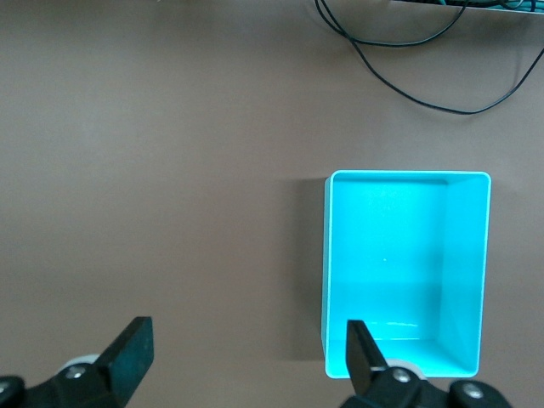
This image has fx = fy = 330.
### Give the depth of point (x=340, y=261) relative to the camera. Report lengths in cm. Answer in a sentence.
The range from the camera to point (x=340, y=261) is 59.2 centimetres.

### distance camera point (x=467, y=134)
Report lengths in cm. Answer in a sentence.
Point (x=467, y=134) is at a depth of 58.1 centimetres.

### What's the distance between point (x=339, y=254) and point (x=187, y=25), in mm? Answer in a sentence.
In the real scene, point (x=339, y=254) and point (x=187, y=25) are separated by 476 millimetres, point to point.

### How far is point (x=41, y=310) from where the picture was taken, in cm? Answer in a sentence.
The camera is separated from point (x=41, y=310) by 58.3 centimetres.

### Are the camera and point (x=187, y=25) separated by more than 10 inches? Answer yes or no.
yes

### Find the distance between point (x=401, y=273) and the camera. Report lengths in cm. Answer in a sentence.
Relative to the camera, point (x=401, y=273) sits at a depth of 59.7 centimetres.

